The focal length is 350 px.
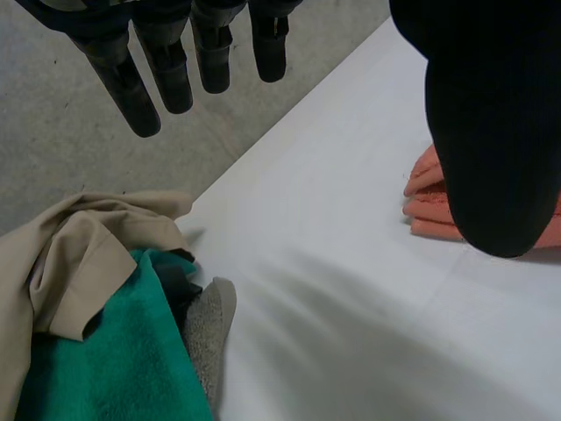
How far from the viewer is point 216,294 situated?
32.1 cm

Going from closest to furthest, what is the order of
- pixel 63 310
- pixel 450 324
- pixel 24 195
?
pixel 450 324, pixel 63 310, pixel 24 195

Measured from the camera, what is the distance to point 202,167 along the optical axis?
68.2 cm

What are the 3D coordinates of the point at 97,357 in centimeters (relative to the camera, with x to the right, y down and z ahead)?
(-12.2, 9.6, 22.7)

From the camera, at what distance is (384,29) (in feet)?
2.59

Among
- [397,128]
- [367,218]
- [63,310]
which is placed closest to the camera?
[63,310]

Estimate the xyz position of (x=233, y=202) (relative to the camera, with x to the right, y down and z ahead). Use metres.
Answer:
(-0.075, -0.018, 0.539)

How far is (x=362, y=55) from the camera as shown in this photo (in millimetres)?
727

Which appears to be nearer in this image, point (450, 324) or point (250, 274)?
point (450, 324)

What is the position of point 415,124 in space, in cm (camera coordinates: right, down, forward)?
(14.7, -9.7, 37.3)

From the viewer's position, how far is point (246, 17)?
2.222 ft

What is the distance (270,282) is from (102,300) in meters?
0.14

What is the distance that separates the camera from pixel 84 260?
259 millimetres

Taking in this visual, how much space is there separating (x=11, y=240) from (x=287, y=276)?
22.4 cm

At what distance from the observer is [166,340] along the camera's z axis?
237 millimetres

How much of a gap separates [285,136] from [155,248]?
37.0cm

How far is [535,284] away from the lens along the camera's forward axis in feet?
0.59

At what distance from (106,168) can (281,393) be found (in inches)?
20.56

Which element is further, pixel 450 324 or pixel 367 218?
pixel 367 218

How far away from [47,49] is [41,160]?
17.2 cm

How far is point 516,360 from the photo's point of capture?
0.16 metres

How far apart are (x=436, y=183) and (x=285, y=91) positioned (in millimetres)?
555
